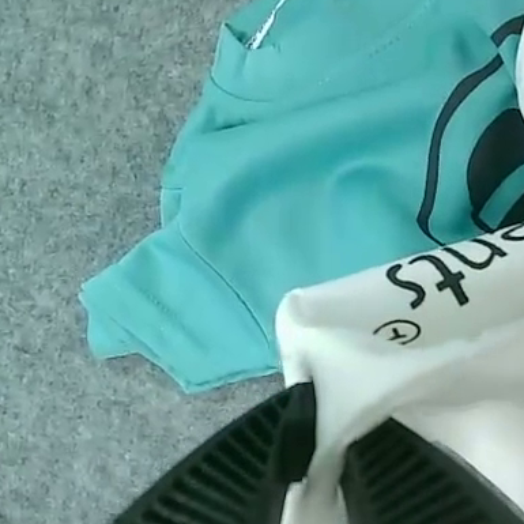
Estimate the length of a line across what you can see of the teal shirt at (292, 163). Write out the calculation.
Actual size ≈ 19.6 cm
Endpoints: (84, 284), (519, 33)
Apparent size = √((519 - 84)² + (284 - 33)²) = 502 px
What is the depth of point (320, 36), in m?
0.220
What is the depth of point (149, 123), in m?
0.273
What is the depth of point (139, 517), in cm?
9.0
